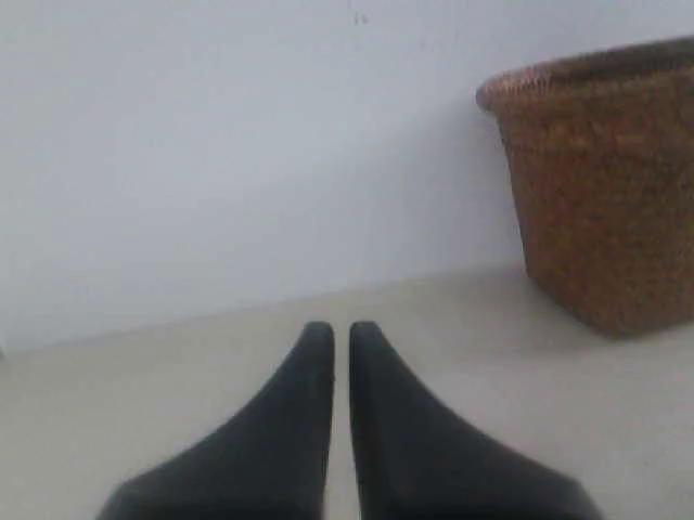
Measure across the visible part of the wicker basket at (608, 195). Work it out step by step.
Actual span: about 30.8 cm
Edges: (582, 54), (627, 334)
Span in pixels = sqrt((627 - 582)^2 + (334 - 54)^2) = 284 px
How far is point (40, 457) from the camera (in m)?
0.486
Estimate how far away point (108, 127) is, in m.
0.613
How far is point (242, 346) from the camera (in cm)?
60.8
